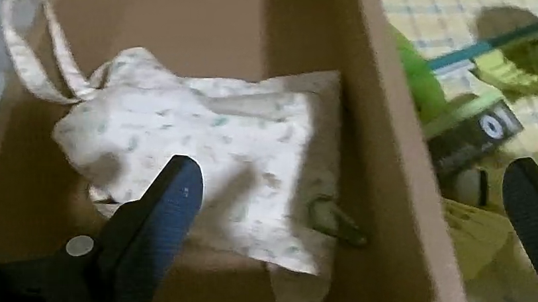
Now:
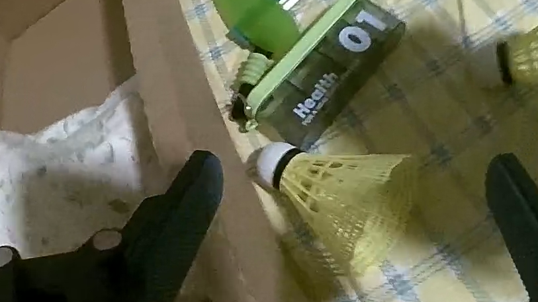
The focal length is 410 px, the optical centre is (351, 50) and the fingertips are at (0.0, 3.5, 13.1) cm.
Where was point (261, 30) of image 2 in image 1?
[416, 87]
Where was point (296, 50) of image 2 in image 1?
[448, 116]
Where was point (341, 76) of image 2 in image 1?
[476, 150]
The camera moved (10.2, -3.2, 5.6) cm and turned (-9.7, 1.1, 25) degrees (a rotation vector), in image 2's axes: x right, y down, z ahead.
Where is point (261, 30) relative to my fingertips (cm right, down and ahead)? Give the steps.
Same point in image 1: (416, 87)
Lens distortion: small
With the camera's turn undone = (416, 87) rotated by (9.7, -1.1, -25) degrees = (403, -10)
Disparity in x = 403 - 261 = 142 px
Pixels from centre = 403 - 351 = 52 px
Depth = (focal length * move right - pixels from centre * move ahead) / disparity = (410 * 10.2 - 52 * 5.6) / 142 = (4182 - 291.2) / 142 = 3890.8 / 142 = 27.4 cm
Right of the camera = (x - centre x) * depth / focal length = (261 - 351) * 27.4 / 410 = -6.0 cm
Down from the camera = (y - centre y) * depth / focal length = (30 - 50) * 27.4 / 410 = -1.3 cm
Offset = (right, down, depth) - fingertips = (-6.0, -1.3, 27.4) - (0.0, 3.5, 13.1) = (-6.0, -4.8, 14.3) cm
Would the fingertips close on that exact spot? no
